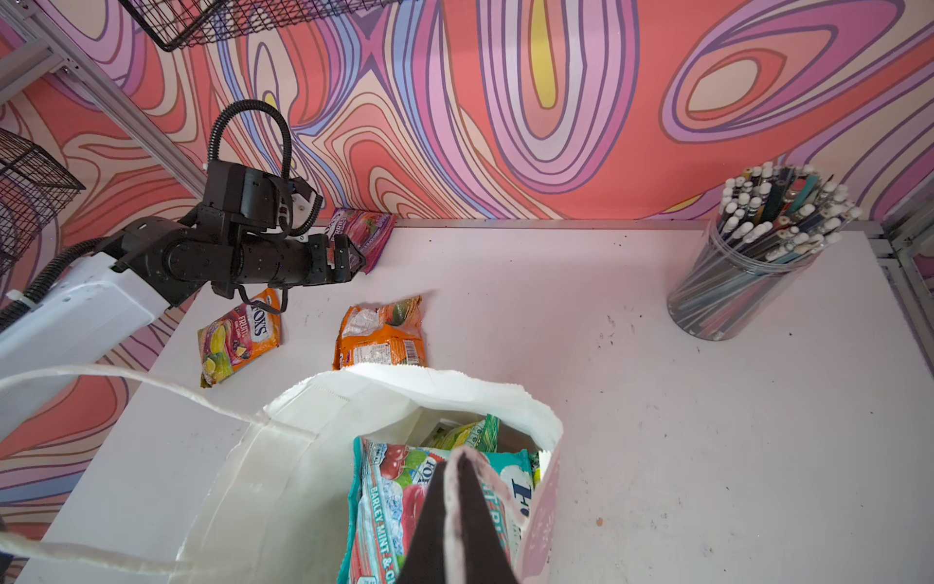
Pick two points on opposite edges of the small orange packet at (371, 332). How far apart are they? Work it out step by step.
True size: about 12.6 cm
Opposite edges: (339, 334), (421, 330)
Size in pixels = sqrt((421 - 339)^2 + (334 - 330)^2) = 82 px
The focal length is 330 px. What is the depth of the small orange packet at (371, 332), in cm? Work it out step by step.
Depth = focal length * true size / size in pixels = 330 * 12.6 / 82 = 50.7 cm
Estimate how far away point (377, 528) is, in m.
0.23
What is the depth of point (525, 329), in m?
0.47
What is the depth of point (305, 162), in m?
0.63
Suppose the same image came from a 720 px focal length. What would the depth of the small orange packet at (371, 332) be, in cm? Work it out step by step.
Depth = focal length * true size / size in pixels = 720 * 12.6 / 82 = 110.6 cm
